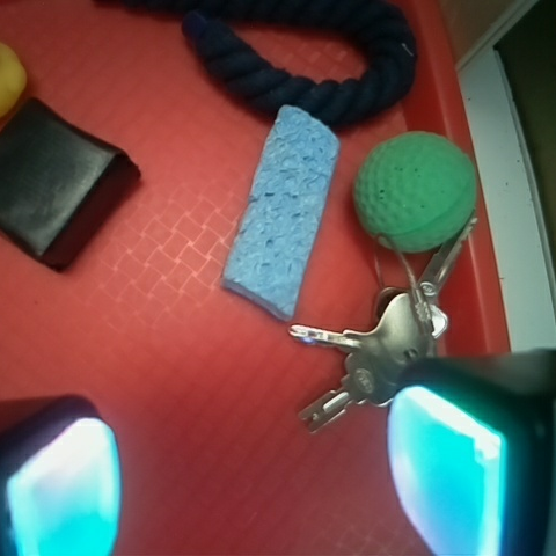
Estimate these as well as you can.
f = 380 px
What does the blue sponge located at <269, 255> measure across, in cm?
2.5cm.

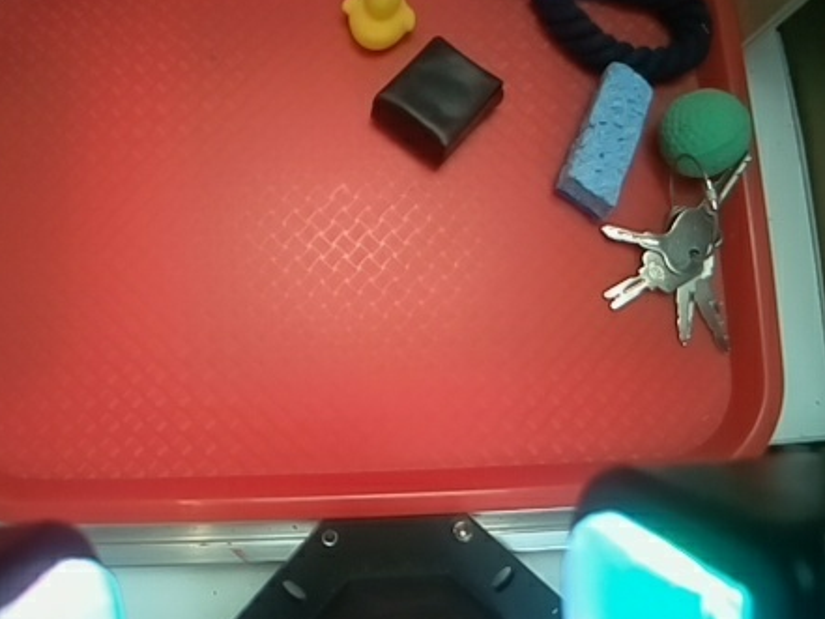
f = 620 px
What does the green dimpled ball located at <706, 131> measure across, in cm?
4.0cm.

